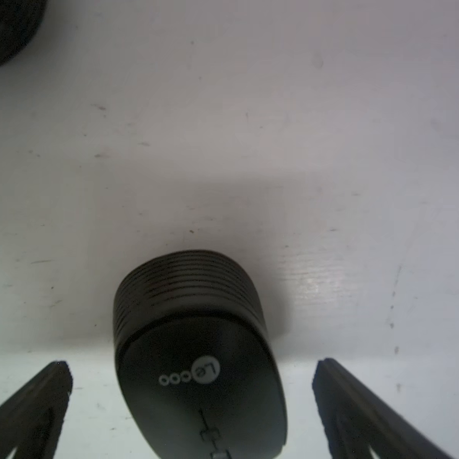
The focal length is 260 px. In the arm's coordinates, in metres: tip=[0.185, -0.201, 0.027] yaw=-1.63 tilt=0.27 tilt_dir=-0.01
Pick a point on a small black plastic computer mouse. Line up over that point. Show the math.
Small black plastic computer mouse: pixel (196, 368)
Where the gripper would land: (194, 371)
Gap right in the image ≈ 0.000 m
Gap up in the image ≈ 0.009 m
Image right, in the arm's axes = (cos(yaw), sin(yaw)) = (cos(-1.63), sin(-1.63)) = (-0.059, -0.998)
Image up, in the arm's axes = (-sin(yaw), cos(yaw)) = (0.998, -0.059)
Move = gap right × image right + gap up × image up = 0.000 × (-0.059, -0.998) + 0.009 × (0.998, -0.059) = (0.009, -0.001) m
Target = tip + move = (0.185, -0.201) + (0.009, -0.001) = (0.194, -0.202) m
Length of the move = √(0.009² + (-0.001)²) = 0.009 m
Lined up already (within 0.02 m)? 0.009 < 0.02, so yes
